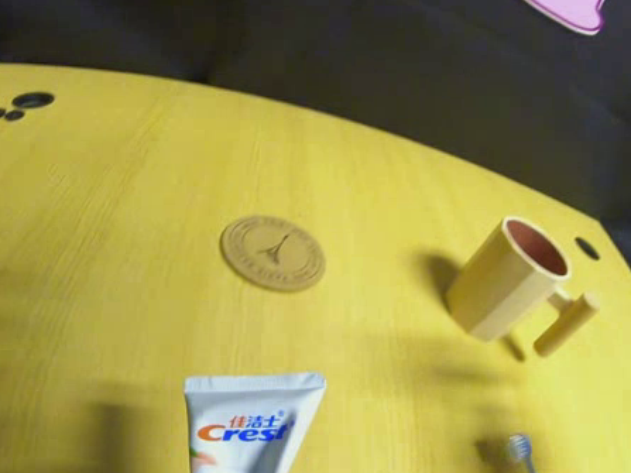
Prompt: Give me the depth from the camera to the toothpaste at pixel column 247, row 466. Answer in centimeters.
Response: Close to 11.3 cm.

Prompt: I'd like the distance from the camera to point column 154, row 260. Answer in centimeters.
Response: Its depth is about 34.1 cm.

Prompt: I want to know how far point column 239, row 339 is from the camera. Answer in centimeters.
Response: Approximately 31.2 cm.

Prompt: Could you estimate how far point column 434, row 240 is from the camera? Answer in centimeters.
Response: Looks like 52.0 cm.

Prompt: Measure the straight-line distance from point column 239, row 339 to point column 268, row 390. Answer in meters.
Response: roughly 0.205 m

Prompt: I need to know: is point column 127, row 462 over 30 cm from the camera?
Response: no

